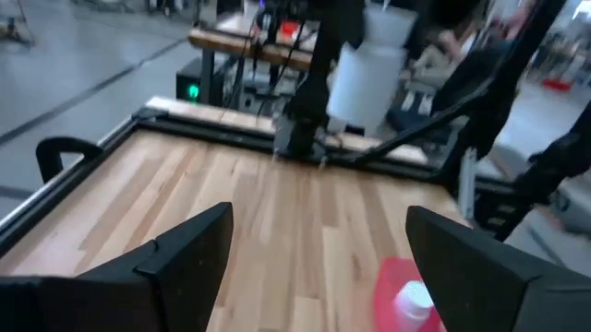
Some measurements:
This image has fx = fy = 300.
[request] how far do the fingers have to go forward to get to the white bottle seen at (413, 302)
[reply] 18 cm.
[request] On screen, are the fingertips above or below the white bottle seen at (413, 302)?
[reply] Above.
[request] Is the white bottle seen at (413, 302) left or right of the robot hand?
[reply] Right.
